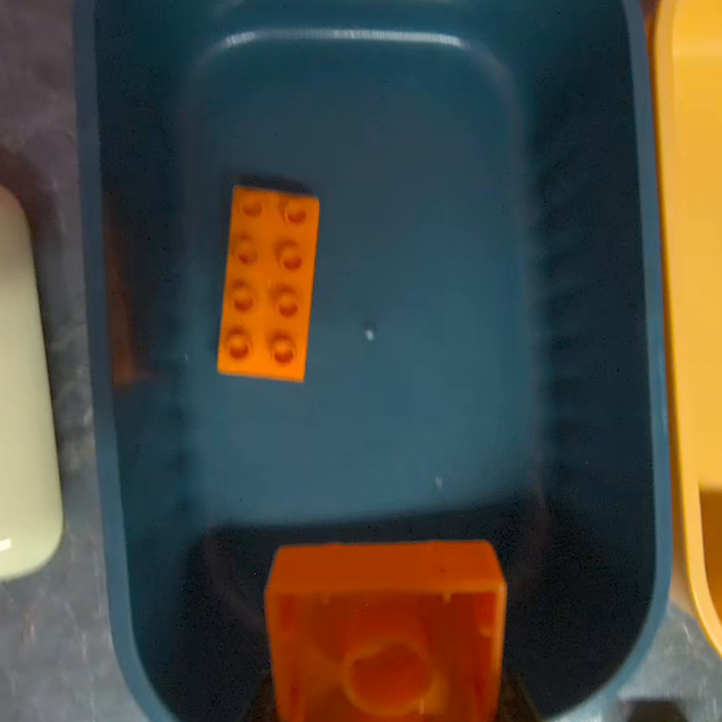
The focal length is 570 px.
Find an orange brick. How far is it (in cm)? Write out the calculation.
Location: (264, 289)
Edge pixels: (224, 279), (313, 288)
Size in pixels = sqrt((313 - 224)**2 + (288 - 279)**2) = 89 px
Actual size ~ 3.2 cm
Distance from the camera = focal length * actual size / size in pixels = 570 * 3.2 / 89 = 20.5 cm
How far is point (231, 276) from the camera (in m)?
0.21
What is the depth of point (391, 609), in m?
0.08
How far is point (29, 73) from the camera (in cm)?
20.8
